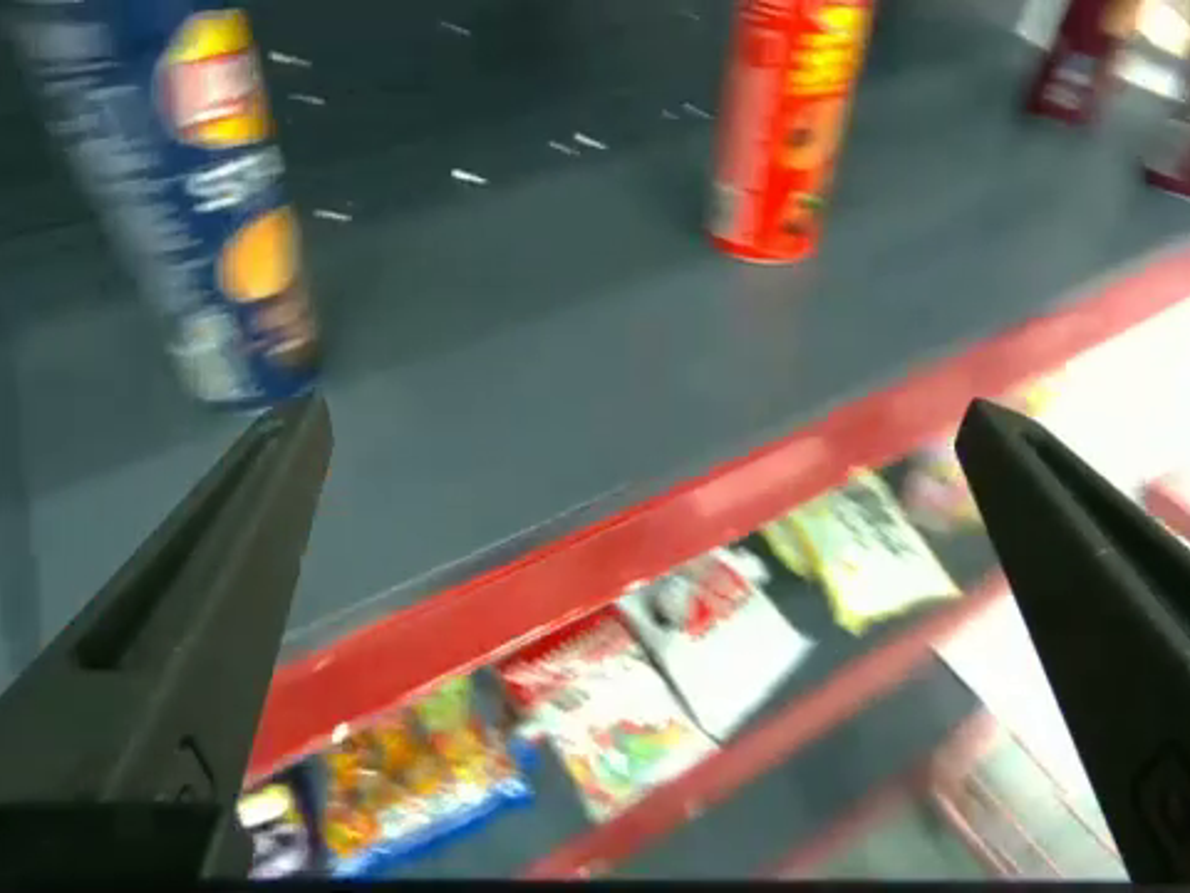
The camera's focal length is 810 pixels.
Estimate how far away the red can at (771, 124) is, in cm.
46.1
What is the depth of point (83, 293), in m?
0.48
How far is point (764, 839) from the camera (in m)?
1.03
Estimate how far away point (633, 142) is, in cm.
61.0
